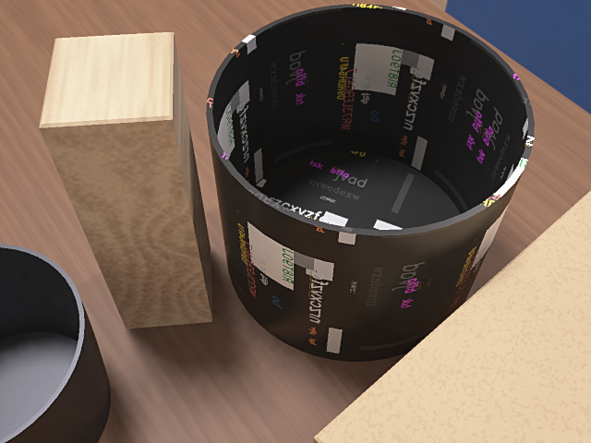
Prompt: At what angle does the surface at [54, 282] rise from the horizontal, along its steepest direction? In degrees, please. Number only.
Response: 87

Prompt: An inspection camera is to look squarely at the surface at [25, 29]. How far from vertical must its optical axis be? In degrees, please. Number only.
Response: 0

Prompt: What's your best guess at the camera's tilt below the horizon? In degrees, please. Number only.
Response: 54

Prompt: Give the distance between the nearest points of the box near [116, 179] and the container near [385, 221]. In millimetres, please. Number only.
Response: 7

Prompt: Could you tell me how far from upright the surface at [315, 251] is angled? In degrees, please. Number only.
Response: 0

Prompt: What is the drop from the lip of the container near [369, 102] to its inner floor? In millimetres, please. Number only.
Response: 82

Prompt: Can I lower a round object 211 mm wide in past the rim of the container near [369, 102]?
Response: No

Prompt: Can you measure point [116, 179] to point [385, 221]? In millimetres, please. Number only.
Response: 138

